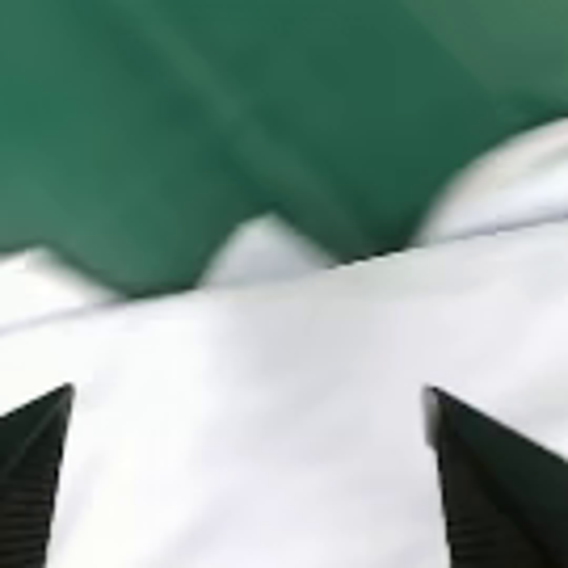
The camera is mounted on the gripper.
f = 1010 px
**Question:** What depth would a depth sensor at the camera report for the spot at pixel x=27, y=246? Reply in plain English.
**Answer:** The distance between the lens and the spot at pixel x=27, y=246 is 40 cm.

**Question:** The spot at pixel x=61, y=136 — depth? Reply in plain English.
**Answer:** The range from the camera to the spot at pixel x=61, y=136 is 40 cm.

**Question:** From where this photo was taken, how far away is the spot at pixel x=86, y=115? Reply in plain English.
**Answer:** The depth at the spot at pixel x=86, y=115 is 40 cm.

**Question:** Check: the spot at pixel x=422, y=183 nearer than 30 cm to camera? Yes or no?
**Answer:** no

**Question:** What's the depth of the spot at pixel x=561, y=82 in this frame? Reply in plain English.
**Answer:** The estimated depth of the spot at pixel x=561, y=82 from the camera is 38 cm.

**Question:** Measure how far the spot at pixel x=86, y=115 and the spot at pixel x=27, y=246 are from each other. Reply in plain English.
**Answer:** The actual distance between the spot at pixel x=86, y=115 and the spot at pixel x=27, y=246 is close to 6 cm.

